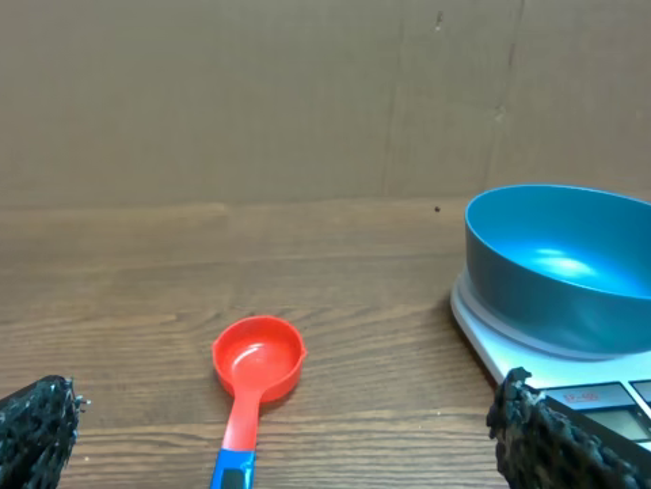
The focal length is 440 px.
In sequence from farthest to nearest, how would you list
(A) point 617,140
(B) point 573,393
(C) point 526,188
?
(A) point 617,140 → (C) point 526,188 → (B) point 573,393

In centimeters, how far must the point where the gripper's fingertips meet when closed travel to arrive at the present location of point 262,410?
22.6

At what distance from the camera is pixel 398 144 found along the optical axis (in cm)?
60.5

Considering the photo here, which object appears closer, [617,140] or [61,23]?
[61,23]

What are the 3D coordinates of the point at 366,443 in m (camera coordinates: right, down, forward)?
(0.026, 0.128, 0.285)

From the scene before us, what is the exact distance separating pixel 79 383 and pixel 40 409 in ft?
0.917

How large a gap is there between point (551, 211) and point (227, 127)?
1.257 ft

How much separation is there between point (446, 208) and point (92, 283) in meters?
0.445

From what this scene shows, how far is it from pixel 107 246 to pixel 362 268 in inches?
11.64

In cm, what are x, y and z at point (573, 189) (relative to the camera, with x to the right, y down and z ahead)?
(21.2, -4.7, 39.5)

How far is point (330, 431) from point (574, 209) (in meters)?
0.281

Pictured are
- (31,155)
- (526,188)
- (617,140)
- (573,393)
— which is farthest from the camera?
(617,140)

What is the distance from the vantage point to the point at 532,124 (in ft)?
2.019

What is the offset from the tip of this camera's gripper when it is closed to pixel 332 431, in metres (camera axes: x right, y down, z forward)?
(0.013, 0.089, 0.197)

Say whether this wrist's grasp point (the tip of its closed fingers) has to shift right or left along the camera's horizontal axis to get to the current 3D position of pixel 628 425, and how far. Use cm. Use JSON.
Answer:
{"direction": "right", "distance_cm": 19.5}

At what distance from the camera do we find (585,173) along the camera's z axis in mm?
661

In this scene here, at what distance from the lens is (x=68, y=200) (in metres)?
0.581

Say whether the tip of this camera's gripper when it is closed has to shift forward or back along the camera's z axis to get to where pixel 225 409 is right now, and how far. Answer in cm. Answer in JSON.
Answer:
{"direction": "forward", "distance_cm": 20.7}

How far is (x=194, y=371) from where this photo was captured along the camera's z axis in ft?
1.087

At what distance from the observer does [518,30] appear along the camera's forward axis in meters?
0.555

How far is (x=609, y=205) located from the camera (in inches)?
15.13

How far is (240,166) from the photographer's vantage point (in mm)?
590

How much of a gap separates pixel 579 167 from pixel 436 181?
0.209 metres

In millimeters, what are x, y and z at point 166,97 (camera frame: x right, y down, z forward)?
(-200, -184, 536)

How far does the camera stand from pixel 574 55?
0.578 meters

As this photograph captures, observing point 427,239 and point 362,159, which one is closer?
point 427,239

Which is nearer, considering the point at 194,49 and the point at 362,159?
the point at 194,49
